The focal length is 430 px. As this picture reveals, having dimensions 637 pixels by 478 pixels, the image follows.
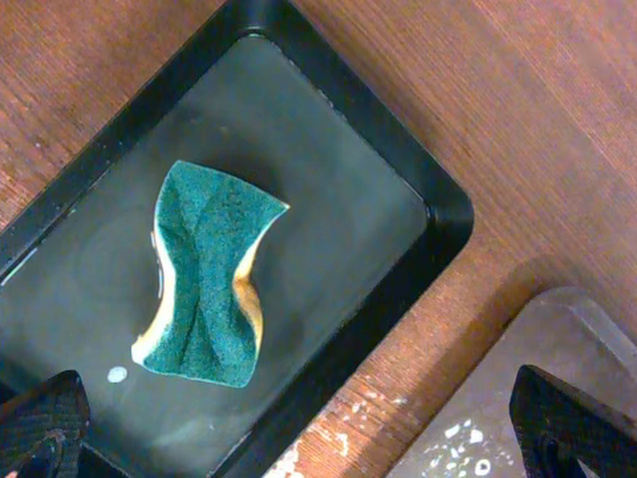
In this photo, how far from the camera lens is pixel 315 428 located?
28.8cm

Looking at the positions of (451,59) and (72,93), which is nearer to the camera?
(72,93)

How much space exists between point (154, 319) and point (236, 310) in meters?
0.058

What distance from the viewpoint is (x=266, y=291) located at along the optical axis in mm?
273

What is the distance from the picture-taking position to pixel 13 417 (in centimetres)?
7.0

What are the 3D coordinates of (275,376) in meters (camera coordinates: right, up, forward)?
(-0.028, -0.089, 0.277)

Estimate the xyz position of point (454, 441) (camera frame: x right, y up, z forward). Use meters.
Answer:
(0.097, -0.145, 0.310)

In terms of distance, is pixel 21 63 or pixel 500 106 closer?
pixel 21 63

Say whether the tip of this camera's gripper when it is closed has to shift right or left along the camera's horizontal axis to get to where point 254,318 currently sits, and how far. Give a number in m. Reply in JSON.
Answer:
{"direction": "left", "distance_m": 0.032}

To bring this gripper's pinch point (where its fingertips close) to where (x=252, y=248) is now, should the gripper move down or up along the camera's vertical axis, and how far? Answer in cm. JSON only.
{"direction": "up", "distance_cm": 2.9}

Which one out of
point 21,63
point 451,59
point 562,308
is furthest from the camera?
point 562,308

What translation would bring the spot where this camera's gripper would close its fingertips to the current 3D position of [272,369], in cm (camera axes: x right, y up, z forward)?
(-2.5, -5.0, 18.2)

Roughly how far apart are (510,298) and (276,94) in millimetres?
219

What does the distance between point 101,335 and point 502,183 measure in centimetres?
28.4

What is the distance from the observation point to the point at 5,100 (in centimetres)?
23.3

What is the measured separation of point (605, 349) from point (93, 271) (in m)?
0.374

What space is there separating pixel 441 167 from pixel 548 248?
0.134 m

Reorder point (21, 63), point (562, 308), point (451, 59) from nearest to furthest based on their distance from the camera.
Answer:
point (21, 63)
point (451, 59)
point (562, 308)

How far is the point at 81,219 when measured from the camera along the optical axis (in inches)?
9.57

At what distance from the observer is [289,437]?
9.68 inches

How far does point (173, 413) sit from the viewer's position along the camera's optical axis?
0.862 feet

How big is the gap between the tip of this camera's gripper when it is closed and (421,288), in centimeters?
17.6

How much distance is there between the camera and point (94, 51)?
243 millimetres

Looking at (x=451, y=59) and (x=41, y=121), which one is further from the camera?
(x=451, y=59)

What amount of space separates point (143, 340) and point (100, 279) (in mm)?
47

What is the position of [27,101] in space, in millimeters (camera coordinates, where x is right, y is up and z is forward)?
(-165, 78, 236)

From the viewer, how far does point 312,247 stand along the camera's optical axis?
27.8cm
